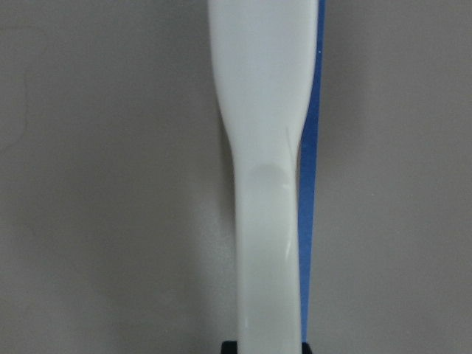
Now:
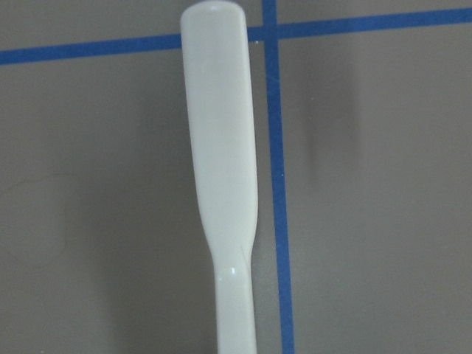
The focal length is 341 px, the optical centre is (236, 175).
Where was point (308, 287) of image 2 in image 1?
[358, 194]
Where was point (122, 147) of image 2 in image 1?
out of view
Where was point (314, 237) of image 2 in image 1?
[378, 126]
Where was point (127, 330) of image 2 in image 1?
[114, 231]
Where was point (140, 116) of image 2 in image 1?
out of view
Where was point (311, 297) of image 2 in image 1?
[360, 207]
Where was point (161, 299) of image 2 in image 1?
[163, 194]
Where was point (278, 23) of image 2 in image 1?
out of view
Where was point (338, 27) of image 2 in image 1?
out of view
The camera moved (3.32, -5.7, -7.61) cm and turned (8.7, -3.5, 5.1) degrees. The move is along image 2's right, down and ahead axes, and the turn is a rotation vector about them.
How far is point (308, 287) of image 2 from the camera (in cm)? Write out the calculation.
In image 1: (358, 194)
Lens distortion: small
Without the rotation = (358, 194) rotated by (-8.7, 3.5, -5.1) degrees = (388, 235)
Disparity in x = 388 − 308 = 80 px
Pixels from centre = 388 − 236 = 152 px
Depth = (focal length × move right − pixels from centre × move ahead) / disparity = (341 × 3.32 − 152 × (-7.61)) / 80 = (1132.12 − (-1156.72)) / 80 = 2288.84 / 80 = 28.6 cm
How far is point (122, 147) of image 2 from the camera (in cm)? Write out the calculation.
In image 1: out of view, so can't triangulate
Depth by eye ≈ 27.6 cm
